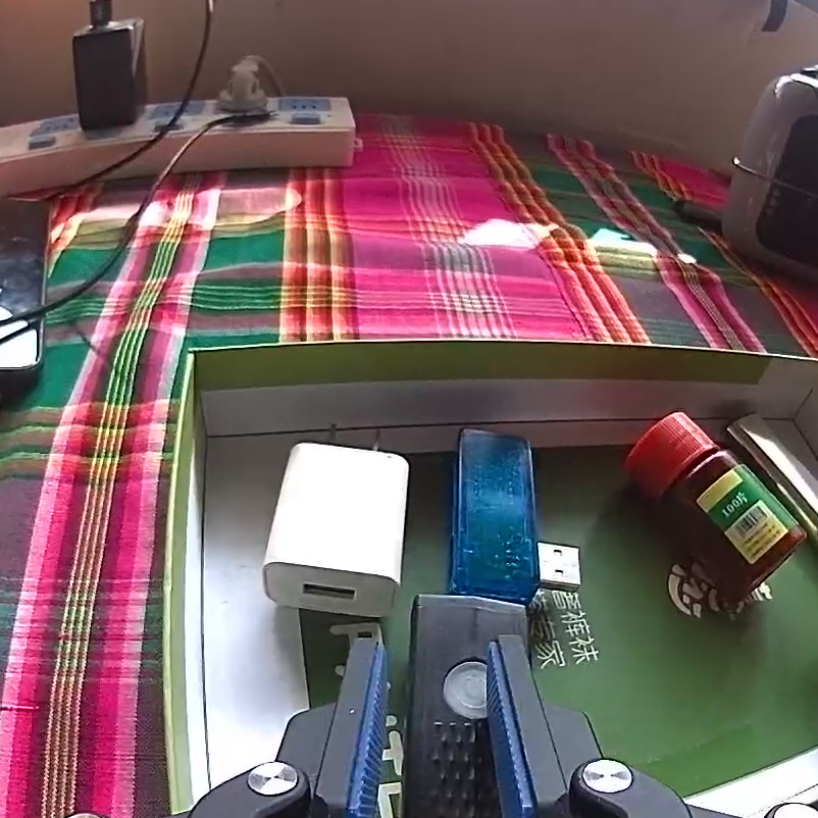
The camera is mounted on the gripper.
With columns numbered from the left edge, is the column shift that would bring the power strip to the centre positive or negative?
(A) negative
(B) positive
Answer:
(B)
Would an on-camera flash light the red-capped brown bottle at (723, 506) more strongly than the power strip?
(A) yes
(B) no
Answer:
(A)
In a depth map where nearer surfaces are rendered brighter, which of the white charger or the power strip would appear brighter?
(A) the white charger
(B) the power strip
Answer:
(A)
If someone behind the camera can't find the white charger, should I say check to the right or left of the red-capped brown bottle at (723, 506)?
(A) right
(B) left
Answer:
(B)
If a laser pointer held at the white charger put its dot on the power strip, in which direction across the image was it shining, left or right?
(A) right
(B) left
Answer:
(B)
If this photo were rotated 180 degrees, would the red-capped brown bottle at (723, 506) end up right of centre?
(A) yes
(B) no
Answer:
(B)
